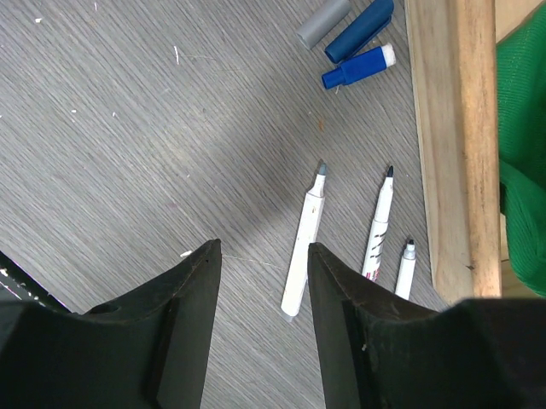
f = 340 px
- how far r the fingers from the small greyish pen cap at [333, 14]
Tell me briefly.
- About 13.2 cm from the small greyish pen cap at [333, 14].
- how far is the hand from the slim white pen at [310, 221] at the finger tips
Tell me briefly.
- About 7.0 cm.
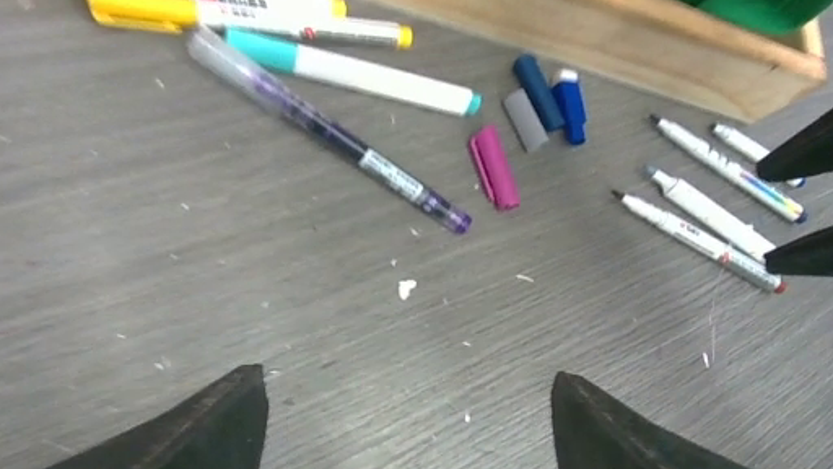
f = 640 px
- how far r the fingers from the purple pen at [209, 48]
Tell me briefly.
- About 18.3 cm from the purple pen at [209, 48].
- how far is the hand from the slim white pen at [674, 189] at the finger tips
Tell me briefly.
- About 27.6 cm.
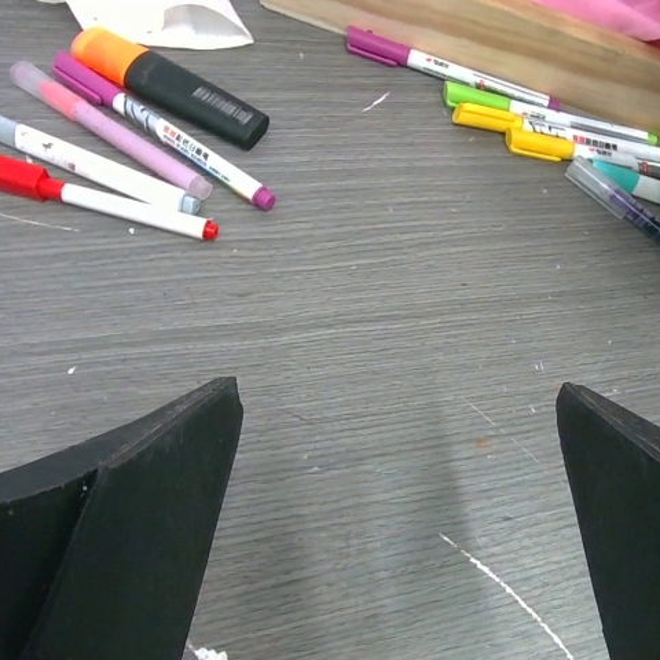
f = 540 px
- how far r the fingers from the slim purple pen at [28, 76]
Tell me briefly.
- About 26.9 cm from the slim purple pen at [28, 76].
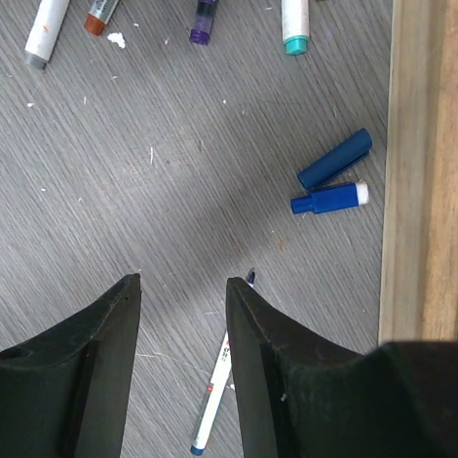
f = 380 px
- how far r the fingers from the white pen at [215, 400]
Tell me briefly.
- About 13.5 cm from the white pen at [215, 400].
